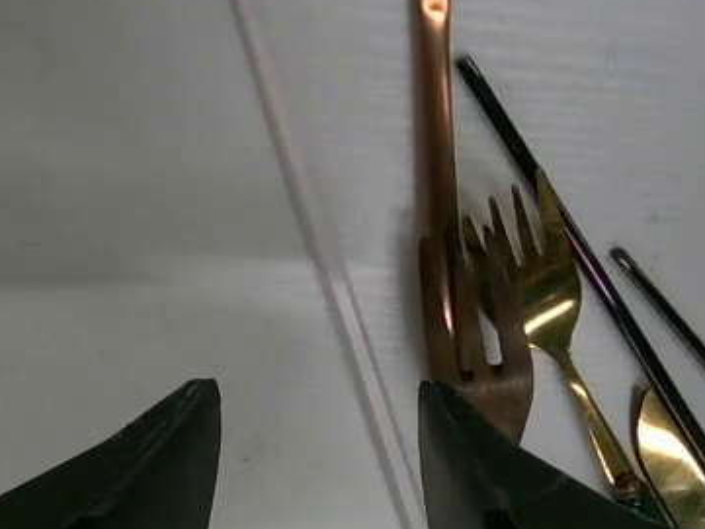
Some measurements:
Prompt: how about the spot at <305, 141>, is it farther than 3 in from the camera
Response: Yep

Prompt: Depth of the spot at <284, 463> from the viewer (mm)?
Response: 196

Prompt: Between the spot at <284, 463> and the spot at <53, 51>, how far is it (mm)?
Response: 112

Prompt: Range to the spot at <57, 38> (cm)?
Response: 15.0

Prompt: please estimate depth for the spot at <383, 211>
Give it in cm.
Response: 17.4

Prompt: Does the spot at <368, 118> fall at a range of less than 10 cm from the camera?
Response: Nope

